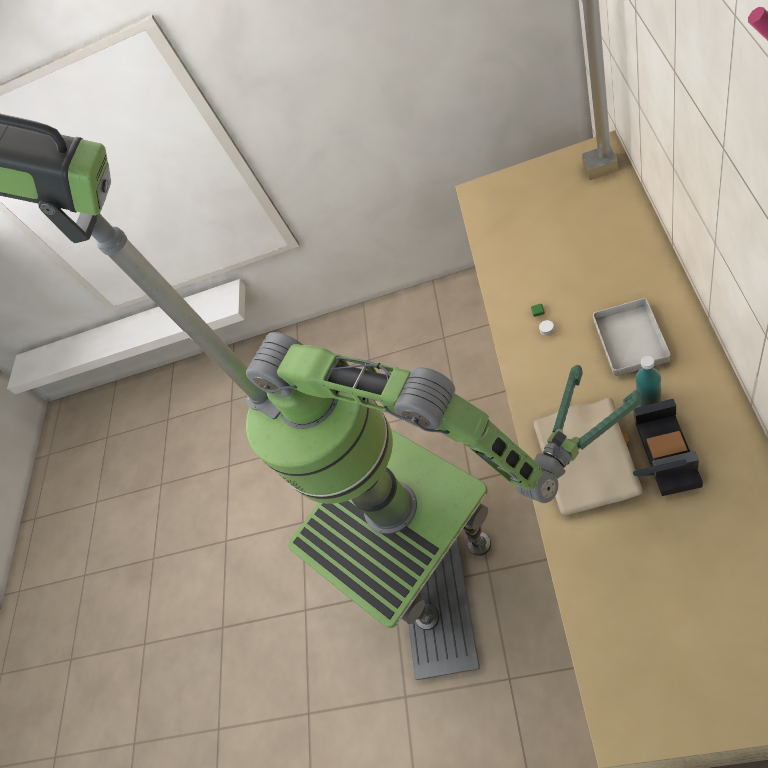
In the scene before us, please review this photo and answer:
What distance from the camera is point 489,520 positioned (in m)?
2.750

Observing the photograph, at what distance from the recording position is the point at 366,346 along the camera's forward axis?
3467 millimetres

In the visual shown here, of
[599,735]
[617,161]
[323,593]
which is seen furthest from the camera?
[323,593]

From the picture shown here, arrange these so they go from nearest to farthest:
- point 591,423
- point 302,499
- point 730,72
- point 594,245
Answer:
point 730,72 < point 591,423 < point 594,245 < point 302,499

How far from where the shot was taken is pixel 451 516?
2260 mm

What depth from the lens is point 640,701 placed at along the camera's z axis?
1486mm

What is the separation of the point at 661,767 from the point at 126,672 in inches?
87.90

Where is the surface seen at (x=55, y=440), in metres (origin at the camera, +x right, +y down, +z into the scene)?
(-1.934, 0.333, 3.904)

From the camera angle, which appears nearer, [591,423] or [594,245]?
[591,423]

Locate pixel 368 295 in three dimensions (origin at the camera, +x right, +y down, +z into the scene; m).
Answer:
(-0.084, -0.481, 3.604)

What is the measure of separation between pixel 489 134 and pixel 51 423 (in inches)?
118.48

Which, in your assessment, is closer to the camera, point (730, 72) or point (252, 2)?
point (730, 72)

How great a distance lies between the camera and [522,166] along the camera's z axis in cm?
249.8

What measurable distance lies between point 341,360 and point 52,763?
8.238ft

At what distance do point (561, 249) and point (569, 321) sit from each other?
0.303m

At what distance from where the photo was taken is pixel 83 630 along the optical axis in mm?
3148

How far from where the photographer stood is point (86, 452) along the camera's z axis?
3.764 metres

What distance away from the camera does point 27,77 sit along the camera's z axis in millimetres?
2435

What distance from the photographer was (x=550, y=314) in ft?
6.917

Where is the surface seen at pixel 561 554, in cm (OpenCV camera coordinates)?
(45.8, 44.0, 171.1)

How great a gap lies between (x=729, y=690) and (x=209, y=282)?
282.6 cm

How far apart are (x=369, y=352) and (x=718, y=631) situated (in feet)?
7.307

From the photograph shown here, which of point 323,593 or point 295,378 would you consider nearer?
point 295,378
